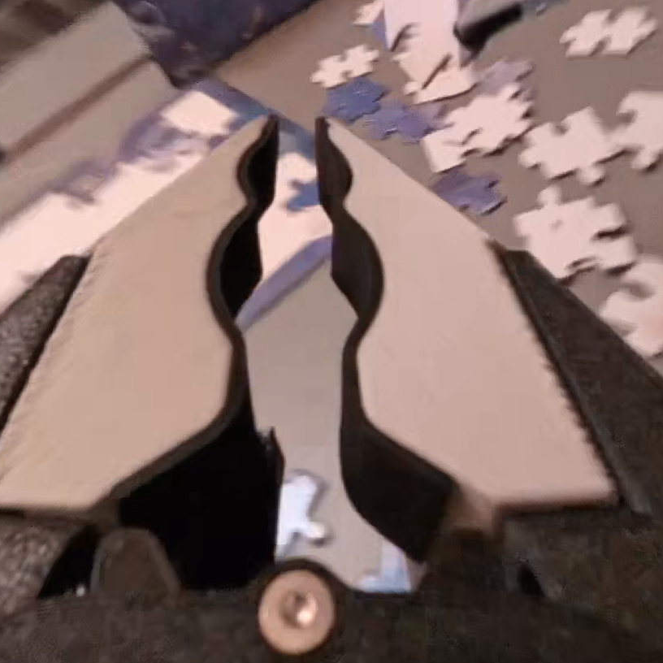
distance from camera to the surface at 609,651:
6 cm
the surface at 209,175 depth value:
11 cm
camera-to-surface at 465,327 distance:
9 cm
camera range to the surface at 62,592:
6 cm
